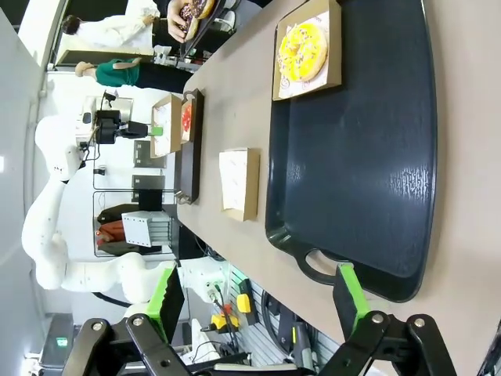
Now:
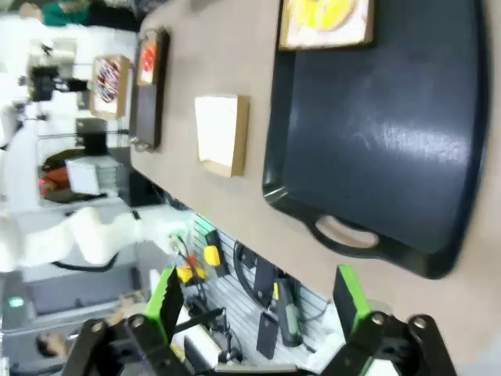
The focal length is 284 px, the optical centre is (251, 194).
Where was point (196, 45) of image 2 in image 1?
[223, 106]
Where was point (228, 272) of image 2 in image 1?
[258, 321]
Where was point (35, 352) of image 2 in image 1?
out of view
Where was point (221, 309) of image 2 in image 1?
[246, 353]
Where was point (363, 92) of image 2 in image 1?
[339, 131]
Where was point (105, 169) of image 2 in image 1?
[157, 223]
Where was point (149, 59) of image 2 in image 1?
[187, 119]
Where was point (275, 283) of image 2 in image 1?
[294, 328]
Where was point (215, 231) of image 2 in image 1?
[248, 280]
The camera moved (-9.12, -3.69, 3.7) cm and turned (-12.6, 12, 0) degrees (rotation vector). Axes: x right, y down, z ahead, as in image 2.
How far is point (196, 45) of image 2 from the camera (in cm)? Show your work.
In image 1: (223, 106)
Lens distortion: too large to triangulate
Depth by eye ≈ 59.4 cm
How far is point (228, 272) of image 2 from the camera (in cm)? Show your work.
In image 1: (258, 321)
Lens distortion: too large to triangulate
Depth by eye ≈ 84.7 cm
